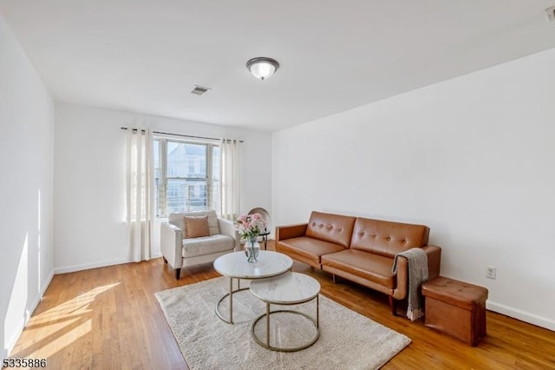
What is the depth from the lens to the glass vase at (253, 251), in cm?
269.9
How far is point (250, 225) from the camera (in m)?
2.721
